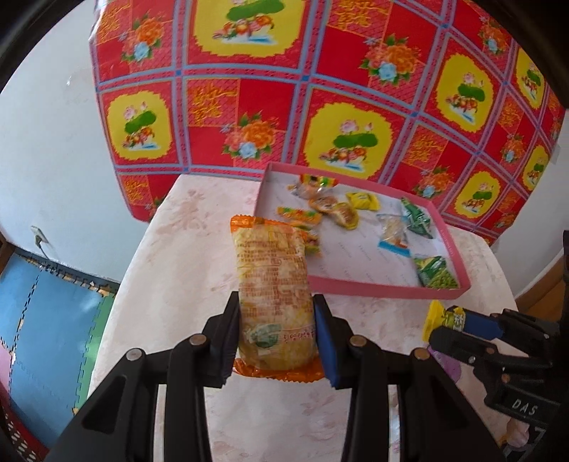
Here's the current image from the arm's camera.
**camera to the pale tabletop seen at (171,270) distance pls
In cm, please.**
Approximately 19.0 centimetres.

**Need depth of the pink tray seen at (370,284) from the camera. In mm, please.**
Estimated at 178 millimetres.

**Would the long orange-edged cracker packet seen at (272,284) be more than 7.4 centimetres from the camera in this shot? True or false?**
true

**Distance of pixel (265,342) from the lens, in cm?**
It's 9.6 centimetres away.

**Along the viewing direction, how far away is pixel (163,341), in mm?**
The camera is 147 millimetres from pixel (163,341).

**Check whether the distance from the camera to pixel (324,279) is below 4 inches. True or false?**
false

